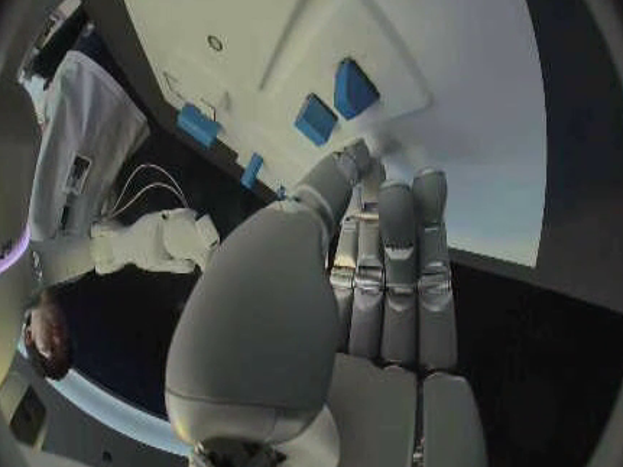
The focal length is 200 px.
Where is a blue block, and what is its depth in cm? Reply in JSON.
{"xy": [353, 91], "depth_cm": 7.7}
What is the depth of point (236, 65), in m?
0.116
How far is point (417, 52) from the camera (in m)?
0.061
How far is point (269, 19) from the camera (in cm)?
7.3
